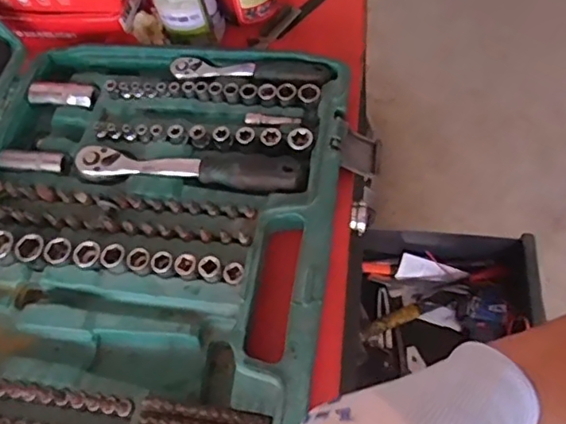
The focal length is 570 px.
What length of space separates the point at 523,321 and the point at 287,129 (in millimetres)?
861

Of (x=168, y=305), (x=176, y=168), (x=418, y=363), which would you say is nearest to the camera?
(x=168, y=305)

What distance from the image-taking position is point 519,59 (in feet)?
6.11

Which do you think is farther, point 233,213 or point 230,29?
point 230,29

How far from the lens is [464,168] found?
168.7 centimetres

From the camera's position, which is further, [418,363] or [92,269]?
[418,363]

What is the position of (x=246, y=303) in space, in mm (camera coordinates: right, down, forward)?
(-26, 67, 421)

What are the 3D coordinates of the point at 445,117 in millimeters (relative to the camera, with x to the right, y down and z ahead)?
(525, -308, 1810)

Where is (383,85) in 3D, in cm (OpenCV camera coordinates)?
(32.8, -41.4, 182.4)

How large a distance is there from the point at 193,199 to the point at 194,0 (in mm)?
207

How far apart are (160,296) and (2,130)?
23.7 cm

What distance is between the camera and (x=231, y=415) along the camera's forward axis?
39.4 cm

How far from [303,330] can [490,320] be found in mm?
885

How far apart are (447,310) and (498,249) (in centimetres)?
17.0

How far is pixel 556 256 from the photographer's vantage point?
1.51 meters

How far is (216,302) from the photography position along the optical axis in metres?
0.44

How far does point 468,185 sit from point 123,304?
53.97 inches

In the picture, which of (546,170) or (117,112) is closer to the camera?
(117,112)

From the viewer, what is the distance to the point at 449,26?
1.91 metres

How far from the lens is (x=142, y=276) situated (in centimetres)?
45.3

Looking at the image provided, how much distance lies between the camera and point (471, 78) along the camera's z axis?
1855 millimetres

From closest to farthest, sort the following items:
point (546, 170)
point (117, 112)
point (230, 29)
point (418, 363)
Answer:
point (117, 112) → point (230, 29) → point (418, 363) → point (546, 170)

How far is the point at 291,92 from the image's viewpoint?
0.51m
